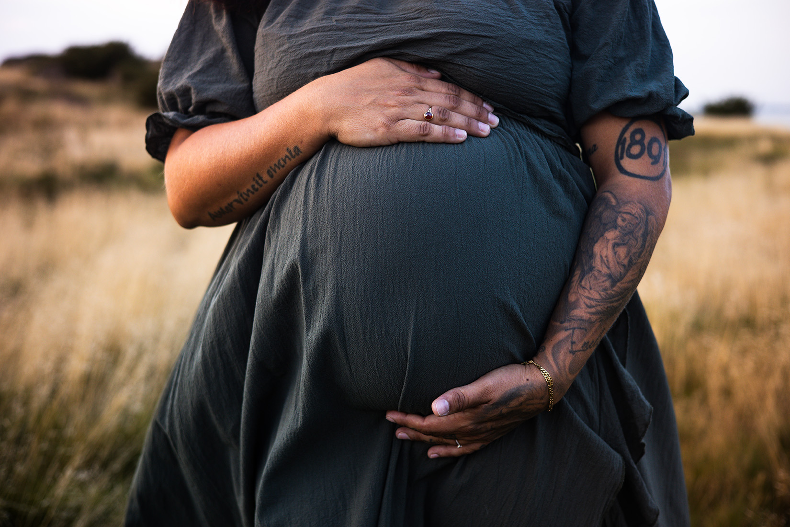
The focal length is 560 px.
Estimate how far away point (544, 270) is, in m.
0.597
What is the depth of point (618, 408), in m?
0.670
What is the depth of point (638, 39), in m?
0.631
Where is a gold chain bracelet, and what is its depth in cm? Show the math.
Pixel: (547, 383)
Edge pixels: (533, 360), (553, 407)
Span in the image = √((553 - 533)² + (407 - 360)²) = 51 px
Physical span ≈ 5.3 cm
Depth = focal length · physical span / span in the image = 560 · 5.3 / 51 = 58.2 cm
